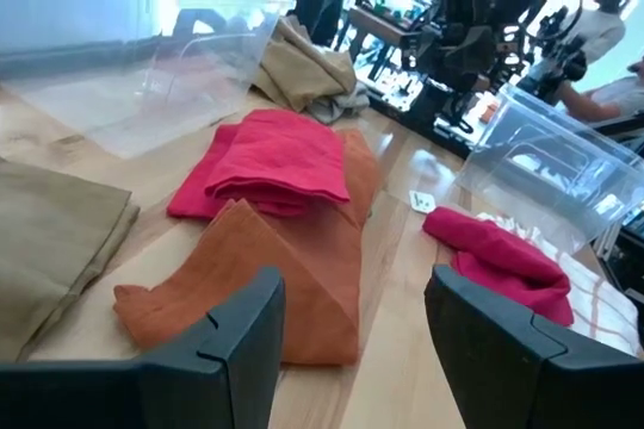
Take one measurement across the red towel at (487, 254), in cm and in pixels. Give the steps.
Actual size ≈ 16.1 cm
Edge pixels: (425, 223), (567, 294)
Apparent size = sqrt((567 - 425)^2 + (294 - 223)^2) = 159 px
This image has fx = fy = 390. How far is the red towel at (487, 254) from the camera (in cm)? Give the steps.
Depth = focal length * actual size / apparent size = 390 * 16.1 / 159 = 39.5 cm
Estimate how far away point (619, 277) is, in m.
0.74
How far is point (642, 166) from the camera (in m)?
0.57
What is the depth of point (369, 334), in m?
0.30
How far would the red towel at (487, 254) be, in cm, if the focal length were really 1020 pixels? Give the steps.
Depth = focal length * actual size / apparent size = 1020 * 16.1 / 159 = 103.3 cm
